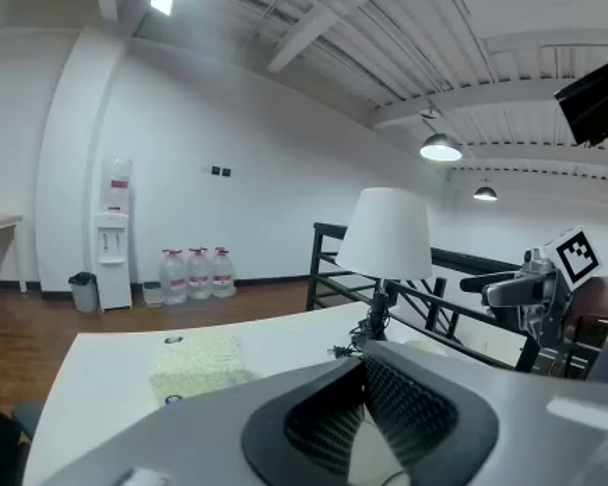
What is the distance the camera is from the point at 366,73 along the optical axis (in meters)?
2.27

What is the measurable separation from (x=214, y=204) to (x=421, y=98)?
3.15 m

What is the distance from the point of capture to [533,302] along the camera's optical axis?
0.15 m

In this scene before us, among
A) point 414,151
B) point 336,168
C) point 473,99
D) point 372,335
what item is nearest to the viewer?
point 372,335

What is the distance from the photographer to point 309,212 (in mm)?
2995

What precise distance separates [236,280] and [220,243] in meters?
0.50

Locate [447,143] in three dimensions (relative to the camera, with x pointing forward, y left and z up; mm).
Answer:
(1807, -1505, 1115)

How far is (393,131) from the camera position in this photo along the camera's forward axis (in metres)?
3.48

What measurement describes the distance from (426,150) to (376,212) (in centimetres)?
242.2

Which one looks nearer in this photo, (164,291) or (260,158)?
(164,291)

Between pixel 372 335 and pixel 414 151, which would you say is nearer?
pixel 372 335

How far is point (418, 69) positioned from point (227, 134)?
2387 mm

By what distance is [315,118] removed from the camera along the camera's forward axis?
9.040ft

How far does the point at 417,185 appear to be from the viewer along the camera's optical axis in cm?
410.0

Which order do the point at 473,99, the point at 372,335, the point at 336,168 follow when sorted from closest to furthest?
the point at 372,335, the point at 473,99, the point at 336,168

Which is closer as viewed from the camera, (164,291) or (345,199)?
(164,291)

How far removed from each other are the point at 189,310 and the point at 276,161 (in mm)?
1957

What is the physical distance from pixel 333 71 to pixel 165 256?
3059 millimetres

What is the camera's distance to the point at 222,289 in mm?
2353

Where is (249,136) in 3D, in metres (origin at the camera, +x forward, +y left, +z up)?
(2.433, 0.692, 1.271)

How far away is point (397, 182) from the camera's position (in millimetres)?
3769

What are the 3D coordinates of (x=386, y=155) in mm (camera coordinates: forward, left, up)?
(3509, -1462, 1637)

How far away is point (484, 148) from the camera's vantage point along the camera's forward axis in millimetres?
2982
